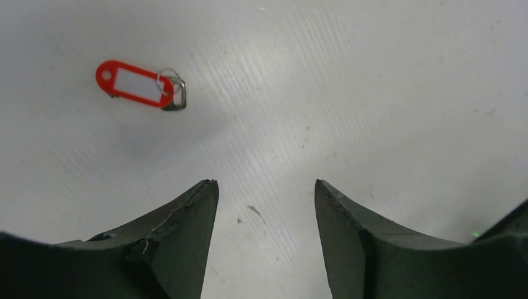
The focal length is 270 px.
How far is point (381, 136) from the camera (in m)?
0.27
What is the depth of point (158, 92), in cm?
19.0
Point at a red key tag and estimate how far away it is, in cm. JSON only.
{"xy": [125, 81], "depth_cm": 18.2}
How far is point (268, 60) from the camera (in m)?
0.21
